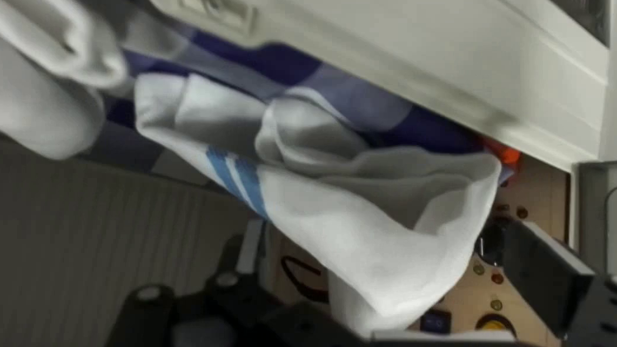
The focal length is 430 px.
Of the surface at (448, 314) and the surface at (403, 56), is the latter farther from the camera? No
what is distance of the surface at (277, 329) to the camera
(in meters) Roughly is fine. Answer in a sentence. Relative to the camera, the surface at (277, 329) sits at a depth of 0.09 m.
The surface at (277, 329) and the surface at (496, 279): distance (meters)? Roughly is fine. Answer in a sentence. The direct distance between the surface at (277, 329) and the surface at (496, 279) works out to 0.18 m.
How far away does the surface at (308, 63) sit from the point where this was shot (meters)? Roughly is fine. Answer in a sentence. In camera coordinates, the surface at (308, 63) has a depth of 0.15 m.
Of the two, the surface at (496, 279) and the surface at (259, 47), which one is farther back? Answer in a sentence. Given the surface at (496, 279) and the surface at (259, 47), the farther one from the lens is the surface at (496, 279).
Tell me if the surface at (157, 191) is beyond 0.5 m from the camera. No
